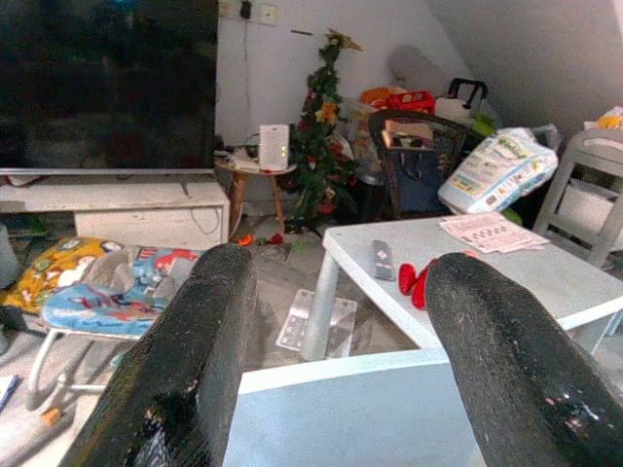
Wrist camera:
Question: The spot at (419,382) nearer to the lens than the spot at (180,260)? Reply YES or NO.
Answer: YES

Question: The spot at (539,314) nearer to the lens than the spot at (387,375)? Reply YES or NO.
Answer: YES

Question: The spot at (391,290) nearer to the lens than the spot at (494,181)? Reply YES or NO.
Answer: YES

